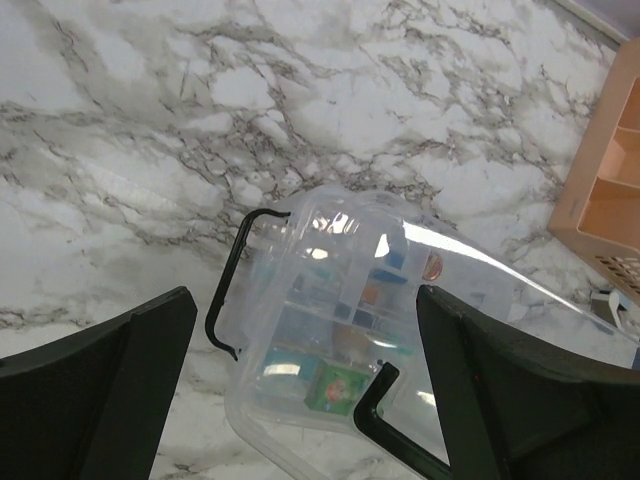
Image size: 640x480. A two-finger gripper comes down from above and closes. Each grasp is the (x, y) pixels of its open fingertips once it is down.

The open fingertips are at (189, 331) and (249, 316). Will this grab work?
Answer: No

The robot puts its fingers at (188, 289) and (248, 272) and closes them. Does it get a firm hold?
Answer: Yes

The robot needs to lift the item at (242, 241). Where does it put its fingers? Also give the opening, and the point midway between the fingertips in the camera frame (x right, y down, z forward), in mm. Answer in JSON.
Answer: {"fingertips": [[203, 268], [237, 280]], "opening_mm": 29, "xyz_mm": [-84, 24, 321]}

